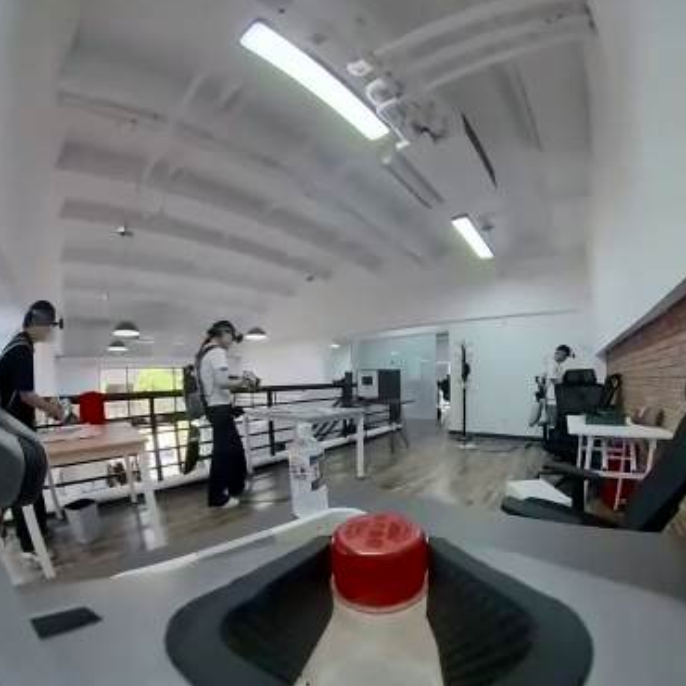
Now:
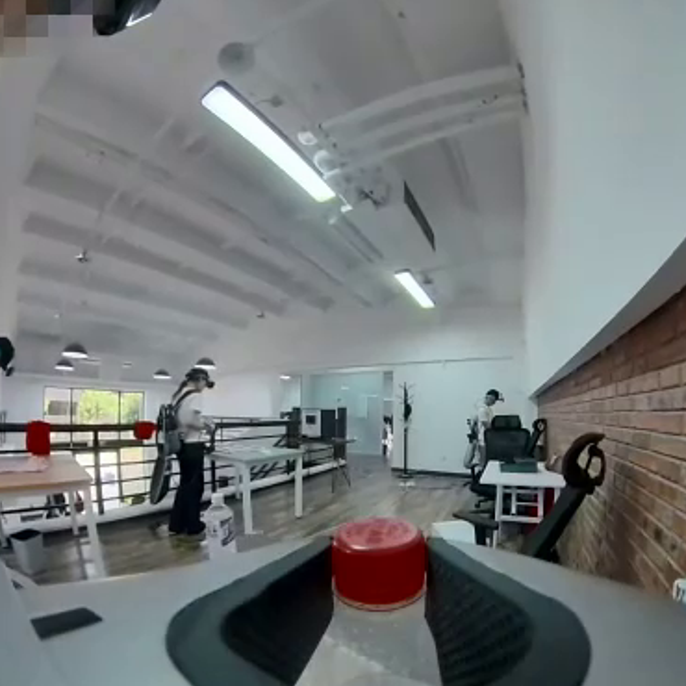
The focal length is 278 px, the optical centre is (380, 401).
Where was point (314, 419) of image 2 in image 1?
[371, 380]
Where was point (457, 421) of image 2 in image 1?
[519, 381]
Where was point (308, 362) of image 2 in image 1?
[359, 326]
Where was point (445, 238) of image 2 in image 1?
[505, 177]
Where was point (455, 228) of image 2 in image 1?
[514, 168]
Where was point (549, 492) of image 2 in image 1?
[643, 444]
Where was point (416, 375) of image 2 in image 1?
[473, 333]
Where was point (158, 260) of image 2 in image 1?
[201, 231]
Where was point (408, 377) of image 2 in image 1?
[466, 335]
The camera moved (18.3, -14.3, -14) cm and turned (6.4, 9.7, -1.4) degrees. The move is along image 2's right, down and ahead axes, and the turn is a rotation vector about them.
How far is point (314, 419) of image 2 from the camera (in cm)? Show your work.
Same point in image 1: (371, 380)
Lens distortion: small
With the camera's turn undone = (371, 380) rotated by (-6.4, -9.7, 1.4) degrees = (323, 410)
Parallax in x = 323 - 314 = 9 px, too small to triangulate
Estimated depth ≈ 425.2 cm
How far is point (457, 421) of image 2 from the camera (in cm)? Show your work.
Same point in image 1: (519, 381)
Lens distortion: too large to triangulate
Estimated depth ≈ 488.8 cm
